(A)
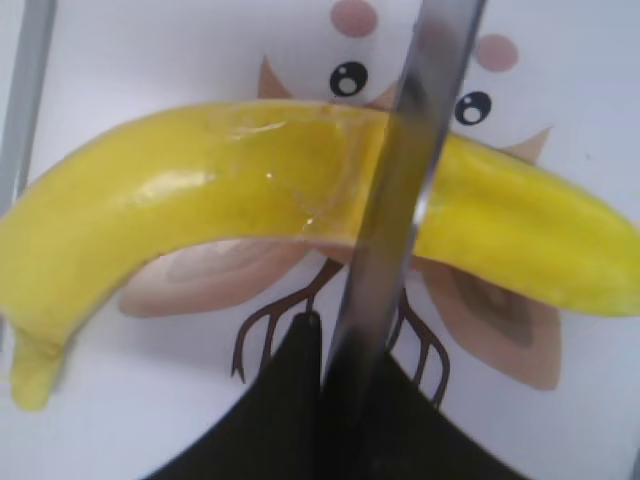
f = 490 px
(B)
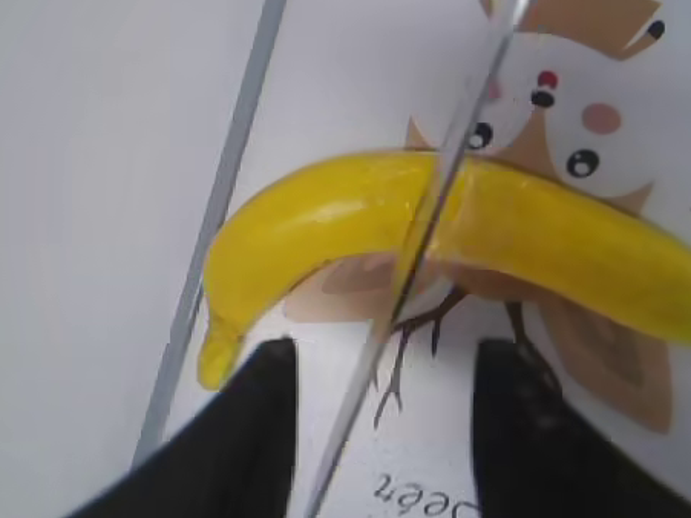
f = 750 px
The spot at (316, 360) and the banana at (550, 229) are 0.100 m apart.
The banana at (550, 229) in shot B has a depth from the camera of 0.236 m.
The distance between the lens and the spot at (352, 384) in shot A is 0.087 m.
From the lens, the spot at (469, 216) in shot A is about 0.120 m away.
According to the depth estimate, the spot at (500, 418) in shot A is 0.164 m from the camera.
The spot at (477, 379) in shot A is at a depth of 0.161 m.
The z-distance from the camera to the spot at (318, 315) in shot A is 0.154 m.
